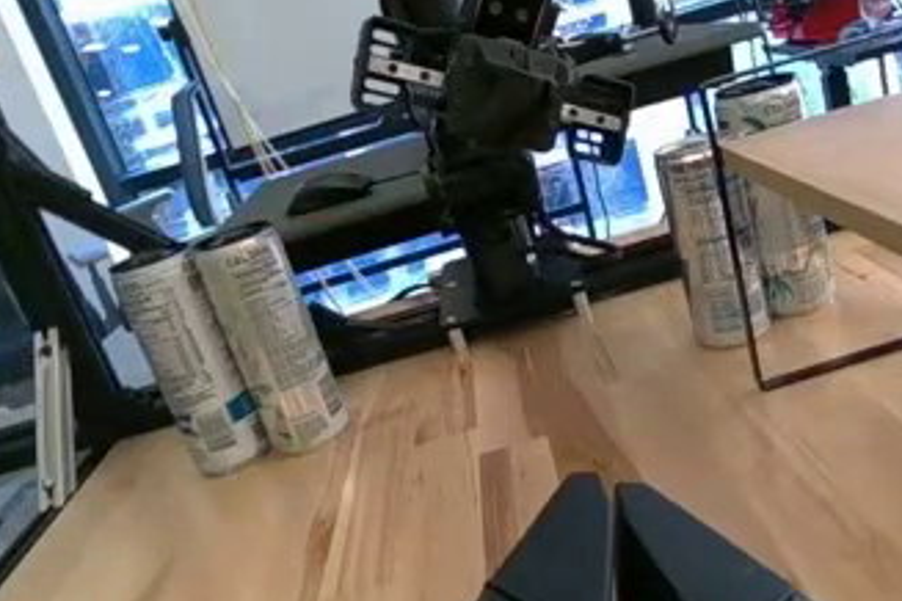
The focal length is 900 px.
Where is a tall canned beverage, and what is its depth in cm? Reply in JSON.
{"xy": [682, 161], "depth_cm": 56.3}
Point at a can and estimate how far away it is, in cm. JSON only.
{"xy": [155, 279], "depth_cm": 58.1}
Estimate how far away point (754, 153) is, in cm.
44.5
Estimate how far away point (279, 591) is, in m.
0.47
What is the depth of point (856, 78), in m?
2.76
